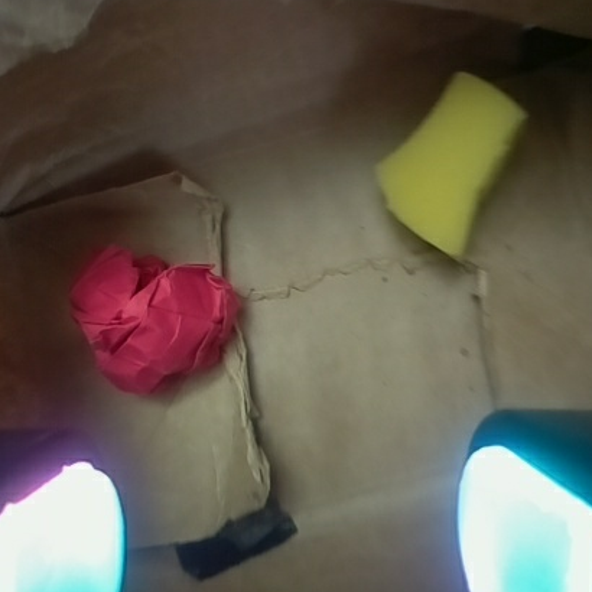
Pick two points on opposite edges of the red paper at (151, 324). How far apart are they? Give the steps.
Actual span ≈ 6.0 cm
Edge pixels: (72, 308), (226, 340)
Span in the image = √((226 − 72)² + (340 − 308)²) = 157 px
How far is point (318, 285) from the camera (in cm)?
21.4
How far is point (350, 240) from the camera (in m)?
0.215
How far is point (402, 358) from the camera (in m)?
0.208
